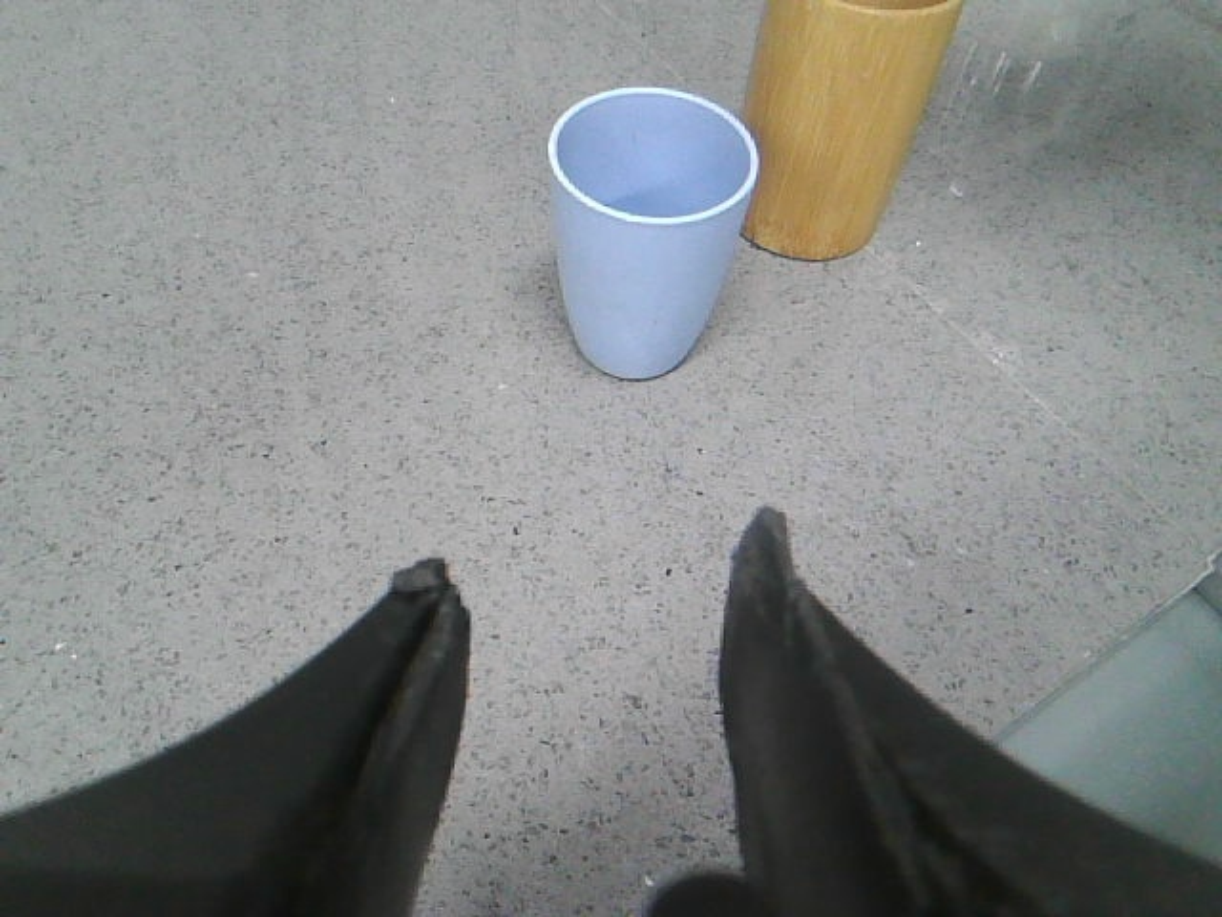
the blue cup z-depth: 0.328 m
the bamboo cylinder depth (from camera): 0.409 m
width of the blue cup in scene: 0.070 m
